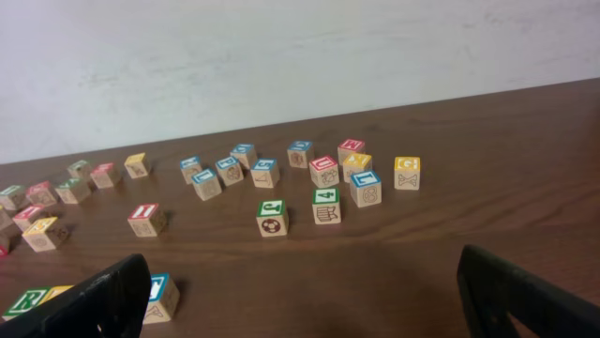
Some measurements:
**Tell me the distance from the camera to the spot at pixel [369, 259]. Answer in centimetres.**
About 30.2 centimetres from the camera.

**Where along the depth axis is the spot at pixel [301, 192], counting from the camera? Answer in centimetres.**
The spot at pixel [301, 192] sits about 41.6 centimetres away.

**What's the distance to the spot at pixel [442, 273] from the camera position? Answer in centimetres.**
It's about 27.4 centimetres away.

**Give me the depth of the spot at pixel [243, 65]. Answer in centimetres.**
Close to 57.2 centimetres.

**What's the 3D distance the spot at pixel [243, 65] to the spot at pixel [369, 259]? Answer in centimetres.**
My estimate is 42.8 centimetres.

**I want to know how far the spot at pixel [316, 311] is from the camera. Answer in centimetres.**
The depth is 26.4 centimetres.

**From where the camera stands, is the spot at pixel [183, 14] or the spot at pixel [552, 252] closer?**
Looks like the spot at pixel [552, 252].

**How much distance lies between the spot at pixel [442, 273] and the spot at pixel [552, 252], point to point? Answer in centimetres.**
About 10.2 centimetres.

